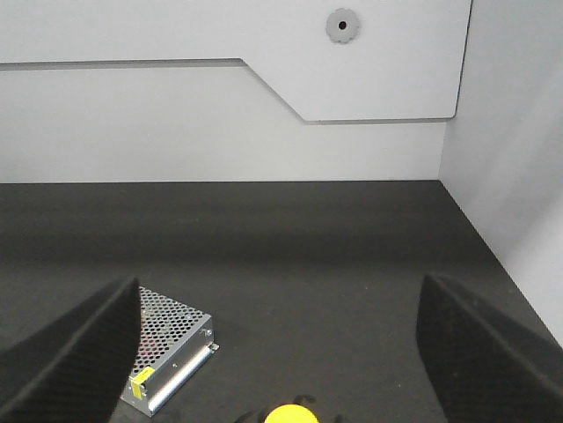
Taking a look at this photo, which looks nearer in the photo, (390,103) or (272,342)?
(272,342)

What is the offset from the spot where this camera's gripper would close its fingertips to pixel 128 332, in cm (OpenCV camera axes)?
(-3.7, 0.3, -1.2)

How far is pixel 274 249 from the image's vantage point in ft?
2.105

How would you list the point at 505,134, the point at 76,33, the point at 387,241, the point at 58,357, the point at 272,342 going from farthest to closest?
the point at 76,33 > the point at 387,241 > the point at 505,134 > the point at 272,342 > the point at 58,357

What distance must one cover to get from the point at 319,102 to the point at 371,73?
0.099 meters

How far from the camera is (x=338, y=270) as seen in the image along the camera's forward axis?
589 millimetres

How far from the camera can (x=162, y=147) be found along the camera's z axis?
0.849 m

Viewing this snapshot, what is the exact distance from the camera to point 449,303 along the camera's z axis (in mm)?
101

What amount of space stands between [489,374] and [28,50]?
2.840ft

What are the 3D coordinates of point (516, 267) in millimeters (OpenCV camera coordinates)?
(297, 88, 549)

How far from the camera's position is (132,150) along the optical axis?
0.854 metres

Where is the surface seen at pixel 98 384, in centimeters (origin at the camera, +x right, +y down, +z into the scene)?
(-3.9, 4.0, 9.3)

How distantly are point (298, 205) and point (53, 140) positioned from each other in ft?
1.630

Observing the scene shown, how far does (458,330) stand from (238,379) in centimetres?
37.5

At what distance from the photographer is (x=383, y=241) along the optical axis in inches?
25.74

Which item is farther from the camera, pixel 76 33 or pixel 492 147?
pixel 76 33

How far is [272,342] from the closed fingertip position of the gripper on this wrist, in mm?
375

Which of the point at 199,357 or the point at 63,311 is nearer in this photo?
the point at 199,357

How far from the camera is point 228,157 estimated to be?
0.851 m

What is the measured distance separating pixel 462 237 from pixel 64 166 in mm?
747

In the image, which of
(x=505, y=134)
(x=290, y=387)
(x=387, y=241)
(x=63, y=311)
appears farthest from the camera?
(x=387, y=241)

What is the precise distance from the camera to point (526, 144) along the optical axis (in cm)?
53.1

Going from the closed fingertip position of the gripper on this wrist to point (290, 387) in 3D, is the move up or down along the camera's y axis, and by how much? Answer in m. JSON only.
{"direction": "down", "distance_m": 0.152}

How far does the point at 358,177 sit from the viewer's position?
861 millimetres

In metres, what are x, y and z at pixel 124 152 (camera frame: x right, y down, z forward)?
(-0.304, -0.089, 0.856)

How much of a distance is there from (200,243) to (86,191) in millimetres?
323

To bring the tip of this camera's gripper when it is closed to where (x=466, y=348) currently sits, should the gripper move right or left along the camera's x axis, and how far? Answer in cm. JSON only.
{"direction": "right", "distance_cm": 4.0}
